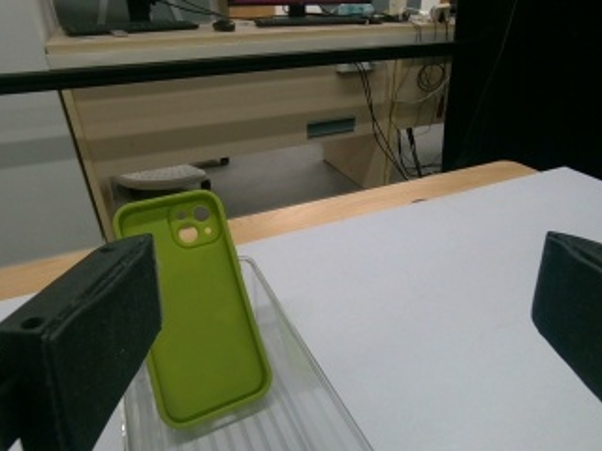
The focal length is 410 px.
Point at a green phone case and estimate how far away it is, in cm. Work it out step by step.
Location: (207, 359)
Endpoints: (168, 196), (219, 414)
Span in the image = sqrt((219 - 168)**2 + (414 - 196)**2) = 224 px
Physical span ~ 15.2 cm
Distance = focal length * physical span / span in the image = 410 * 15.2 / 224 = 27.8 cm
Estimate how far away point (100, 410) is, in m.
0.07
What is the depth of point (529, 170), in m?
0.68
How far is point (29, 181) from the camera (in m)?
1.25
